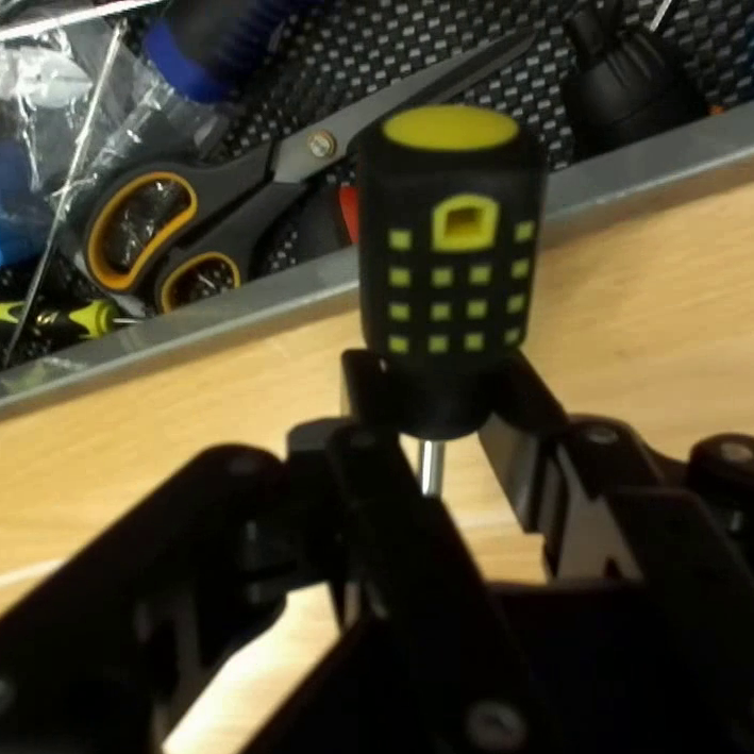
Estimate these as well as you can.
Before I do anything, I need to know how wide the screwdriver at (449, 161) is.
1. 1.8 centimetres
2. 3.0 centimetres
2.

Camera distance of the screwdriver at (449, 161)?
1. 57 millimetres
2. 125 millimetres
2.

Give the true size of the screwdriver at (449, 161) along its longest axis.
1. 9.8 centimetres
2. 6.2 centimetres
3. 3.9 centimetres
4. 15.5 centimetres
2.

